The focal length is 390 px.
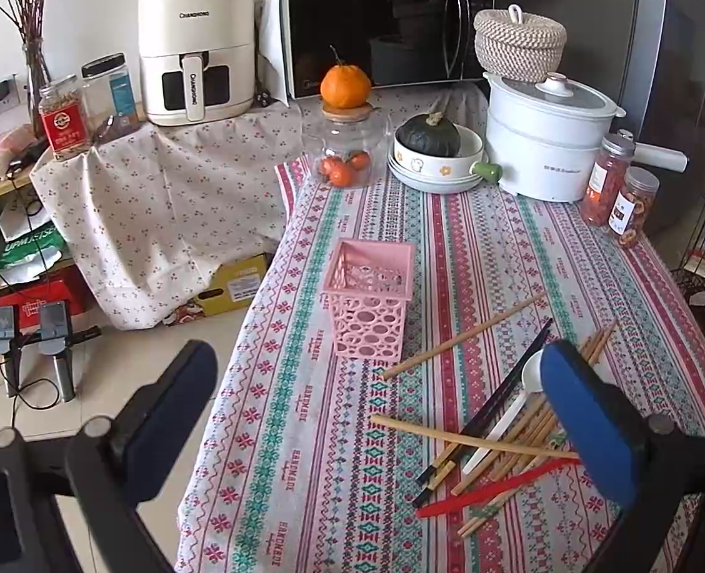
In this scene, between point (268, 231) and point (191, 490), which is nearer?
point (191, 490)

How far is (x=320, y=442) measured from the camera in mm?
326

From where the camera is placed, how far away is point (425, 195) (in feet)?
1.978

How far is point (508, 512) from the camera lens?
10.39 inches

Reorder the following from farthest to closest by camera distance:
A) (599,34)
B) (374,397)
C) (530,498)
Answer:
(599,34), (374,397), (530,498)

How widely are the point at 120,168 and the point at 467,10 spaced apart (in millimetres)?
752

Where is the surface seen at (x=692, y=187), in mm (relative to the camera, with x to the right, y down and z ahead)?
(1196, -301, 924)

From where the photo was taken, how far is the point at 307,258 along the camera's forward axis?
19.74 inches

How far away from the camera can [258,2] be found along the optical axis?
615 millimetres

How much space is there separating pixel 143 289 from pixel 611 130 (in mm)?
1030

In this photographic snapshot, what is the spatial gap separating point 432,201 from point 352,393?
355 mm

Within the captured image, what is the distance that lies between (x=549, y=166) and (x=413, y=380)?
1.313 feet

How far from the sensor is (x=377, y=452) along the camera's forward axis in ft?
1.039

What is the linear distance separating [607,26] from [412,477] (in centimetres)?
87.3

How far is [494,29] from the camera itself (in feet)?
1.570

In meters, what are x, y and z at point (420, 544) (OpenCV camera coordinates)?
(0.049, 0.208, 0.252)

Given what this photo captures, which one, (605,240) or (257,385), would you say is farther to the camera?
(605,240)

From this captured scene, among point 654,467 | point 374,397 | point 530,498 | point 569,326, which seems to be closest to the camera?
point 654,467

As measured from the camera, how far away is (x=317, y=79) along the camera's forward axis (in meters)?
0.615

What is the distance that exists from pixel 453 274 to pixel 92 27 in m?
0.948

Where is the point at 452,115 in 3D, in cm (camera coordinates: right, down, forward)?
(23.1, -39.4, 81.0)

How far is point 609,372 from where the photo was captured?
34.8cm

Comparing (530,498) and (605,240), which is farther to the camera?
(605,240)
